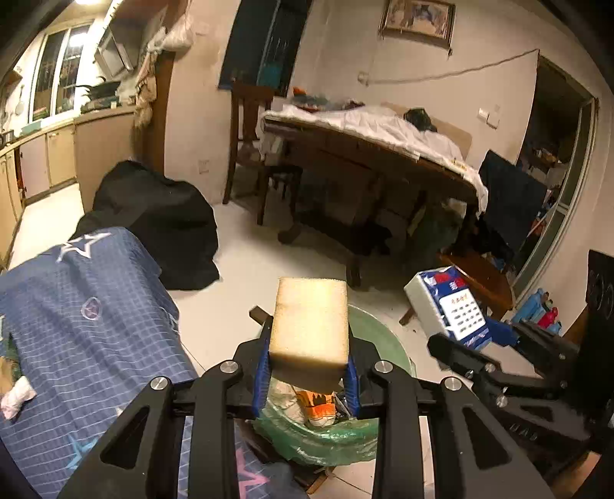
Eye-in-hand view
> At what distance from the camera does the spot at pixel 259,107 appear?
145.9 centimetres
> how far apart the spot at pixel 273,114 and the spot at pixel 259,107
88.8 centimetres
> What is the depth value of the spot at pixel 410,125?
107.3 centimetres
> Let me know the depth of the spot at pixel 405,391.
6.2 centimetres
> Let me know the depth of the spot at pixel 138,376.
19.2 centimetres
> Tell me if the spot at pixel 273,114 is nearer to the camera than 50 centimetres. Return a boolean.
false
